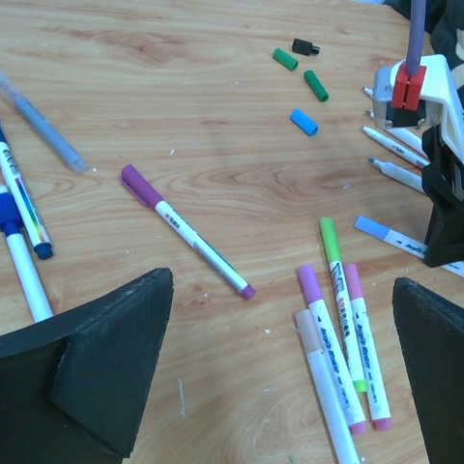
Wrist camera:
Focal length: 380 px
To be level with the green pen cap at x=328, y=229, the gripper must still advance 0.130 meters.
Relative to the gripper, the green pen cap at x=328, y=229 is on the right.
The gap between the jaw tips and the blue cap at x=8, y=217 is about 0.205 meters.
